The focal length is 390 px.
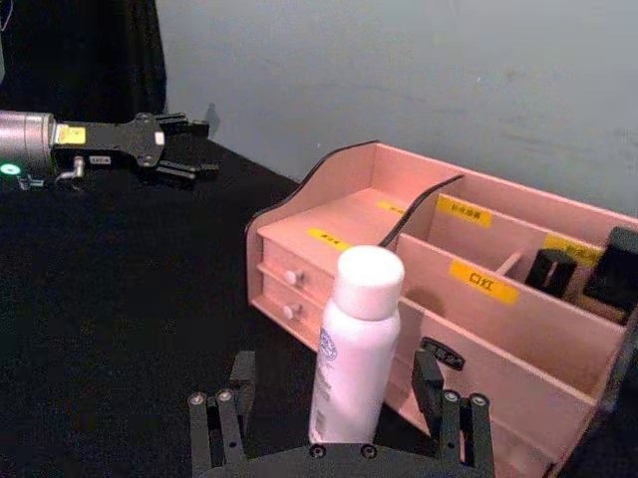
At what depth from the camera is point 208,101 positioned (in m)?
0.841

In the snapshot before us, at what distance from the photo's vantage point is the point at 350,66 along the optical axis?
543 mm

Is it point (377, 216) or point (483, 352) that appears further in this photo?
point (377, 216)

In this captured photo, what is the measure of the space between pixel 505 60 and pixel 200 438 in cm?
43.5

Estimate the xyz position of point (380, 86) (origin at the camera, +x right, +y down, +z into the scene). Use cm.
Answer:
(8.4, -20.2, 51.7)

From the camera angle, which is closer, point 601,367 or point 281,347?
point 601,367

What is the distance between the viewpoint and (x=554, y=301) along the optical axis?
25.4cm

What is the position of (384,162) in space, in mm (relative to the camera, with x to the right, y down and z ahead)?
(76, -86, 444)

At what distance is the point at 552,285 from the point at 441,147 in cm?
25.3

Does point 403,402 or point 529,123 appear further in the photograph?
point 529,123

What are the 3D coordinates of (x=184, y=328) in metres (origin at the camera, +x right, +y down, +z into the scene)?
(-0.120, 0.081, 0.356)

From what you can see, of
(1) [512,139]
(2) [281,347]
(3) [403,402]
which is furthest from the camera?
(1) [512,139]

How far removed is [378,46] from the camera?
50.2 cm

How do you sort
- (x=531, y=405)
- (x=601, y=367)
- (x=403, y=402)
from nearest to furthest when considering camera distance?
(x=531, y=405) → (x=601, y=367) → (x=403, y=402)

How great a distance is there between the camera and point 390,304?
7.98 inches

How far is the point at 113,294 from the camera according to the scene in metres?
0.388

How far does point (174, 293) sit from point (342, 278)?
25.4cm

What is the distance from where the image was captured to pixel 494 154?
43.4 cm

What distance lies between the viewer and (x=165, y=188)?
2.057 ft

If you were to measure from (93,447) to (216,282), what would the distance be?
0.194m

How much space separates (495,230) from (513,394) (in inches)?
5.59

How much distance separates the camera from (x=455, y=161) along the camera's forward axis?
0.471 m

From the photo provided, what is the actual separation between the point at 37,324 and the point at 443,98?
478 mm
